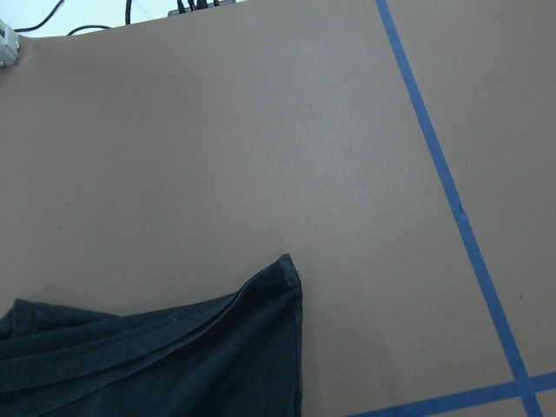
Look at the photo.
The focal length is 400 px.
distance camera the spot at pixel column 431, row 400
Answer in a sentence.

The z-distance from the camera to the spot at pixel column 431, row 400 is 272mm.

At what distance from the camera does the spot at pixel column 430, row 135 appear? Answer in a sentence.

The z-distance from the camera to the spot at pixel column 430, row 135 is 347mm.

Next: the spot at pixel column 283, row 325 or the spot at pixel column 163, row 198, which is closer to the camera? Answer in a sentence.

Of the two, the spot at pixel column 283, row 325 and the spot at pixel column 163, row 198, the one nearest the camera is the spot at pixel column 283, row 325.

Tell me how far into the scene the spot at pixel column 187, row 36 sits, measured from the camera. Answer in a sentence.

The spot at pixel column 187, row 36 lies at roughly 408mm from the camera.

